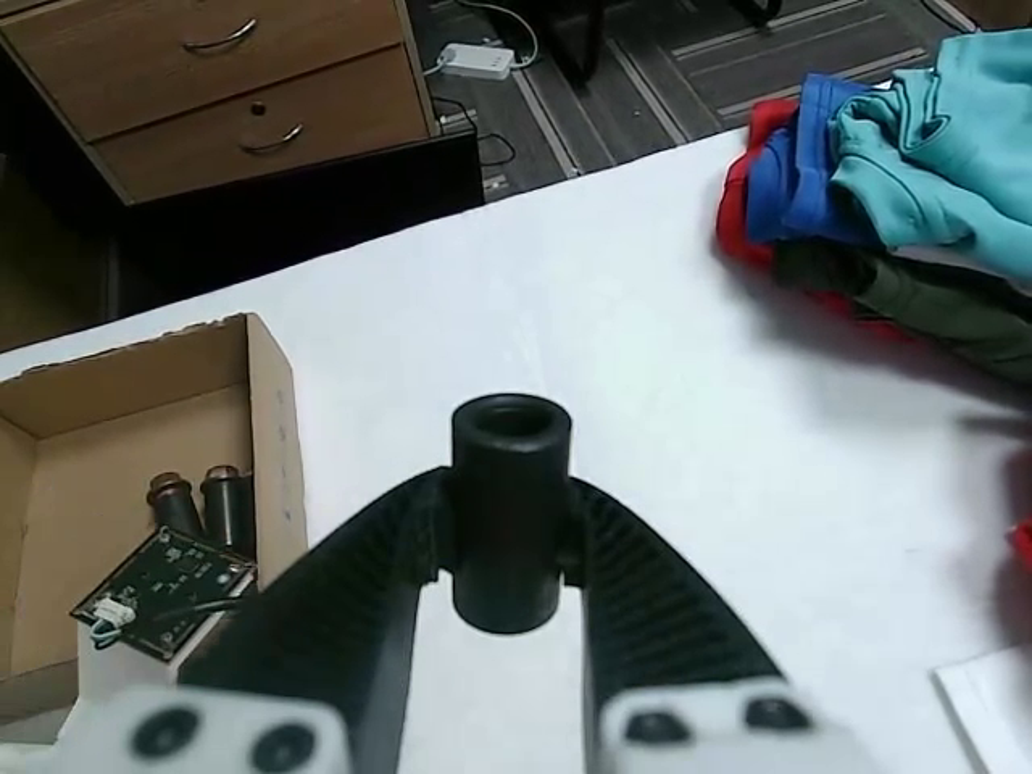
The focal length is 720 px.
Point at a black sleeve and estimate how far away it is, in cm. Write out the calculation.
Location: (511, 486)
Opposite edges: (453, 513), (571, 515)
Apparent size = √((571 − 453)² + (515 − 513)²) = 118 px
Real size ≈ 2.1 cm
Depth = focal length × real size / apparent size = 720 × 2.1 / 118 = 12.8 cm
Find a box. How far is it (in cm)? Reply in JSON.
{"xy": [276, 405], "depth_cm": 35.8}
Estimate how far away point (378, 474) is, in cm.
36.8
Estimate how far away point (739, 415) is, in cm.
36.0
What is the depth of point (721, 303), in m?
0.397
